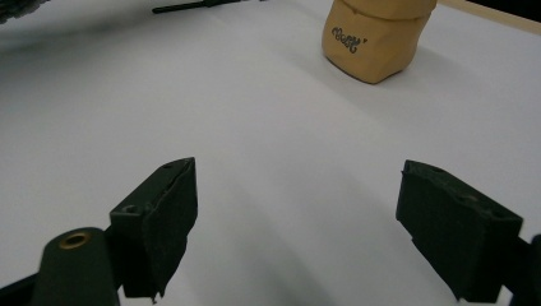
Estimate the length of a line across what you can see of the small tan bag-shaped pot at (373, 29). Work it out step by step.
Physical span ≈ 7.9 cm
Edges: (323, 42), (417, 42)
Span in the image = 417 - 323 = 94 px
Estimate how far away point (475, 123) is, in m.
0.210
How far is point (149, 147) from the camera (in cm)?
20.3
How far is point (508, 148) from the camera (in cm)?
19.3
